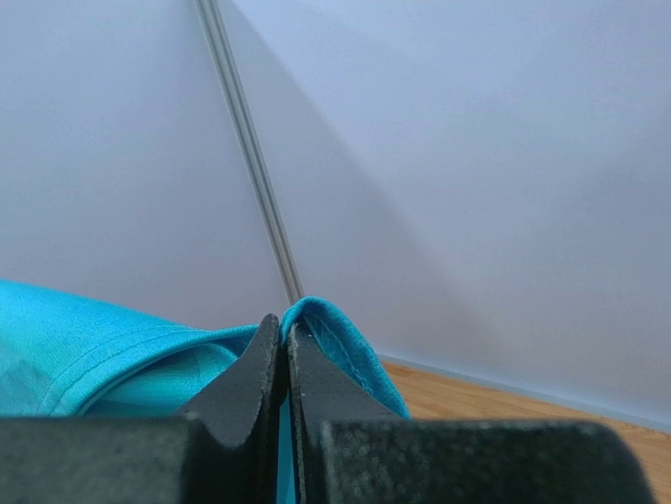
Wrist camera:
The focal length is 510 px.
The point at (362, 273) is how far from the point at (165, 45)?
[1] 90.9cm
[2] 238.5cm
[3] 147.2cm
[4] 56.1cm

[4]

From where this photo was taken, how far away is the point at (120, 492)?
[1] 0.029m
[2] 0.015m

[1]

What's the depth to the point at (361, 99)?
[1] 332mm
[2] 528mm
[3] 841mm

[3]

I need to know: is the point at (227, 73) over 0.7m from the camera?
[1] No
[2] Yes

[2]

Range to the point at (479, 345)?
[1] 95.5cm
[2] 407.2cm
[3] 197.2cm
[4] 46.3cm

[1]

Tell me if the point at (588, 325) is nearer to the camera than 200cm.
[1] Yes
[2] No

[1]

